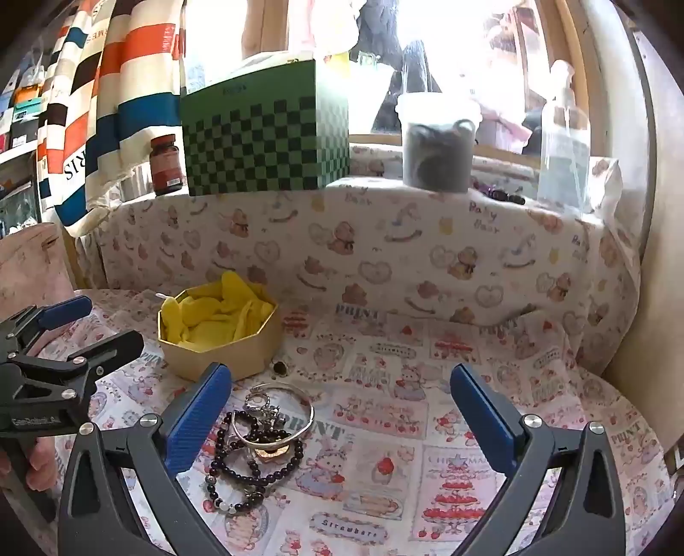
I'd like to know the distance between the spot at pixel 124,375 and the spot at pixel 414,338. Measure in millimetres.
303

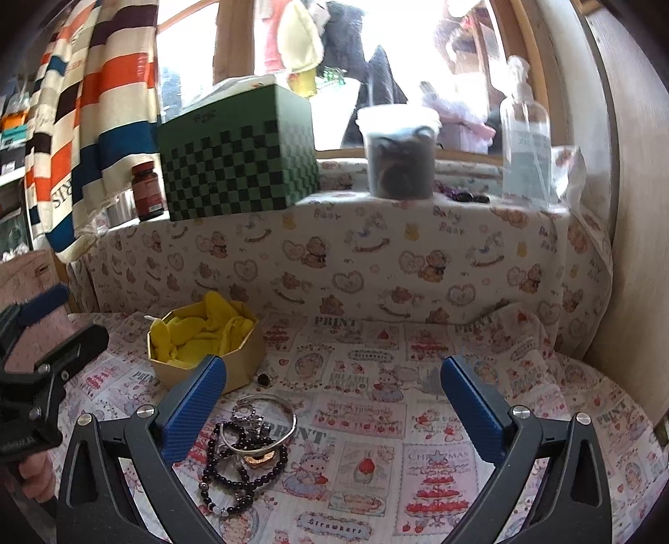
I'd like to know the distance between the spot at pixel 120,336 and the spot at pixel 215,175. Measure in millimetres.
276

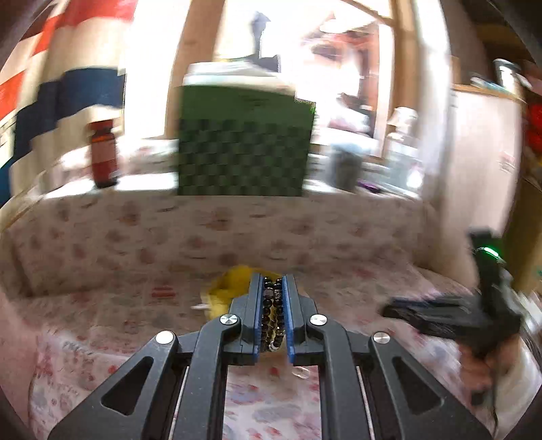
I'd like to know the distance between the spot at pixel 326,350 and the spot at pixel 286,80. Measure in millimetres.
300

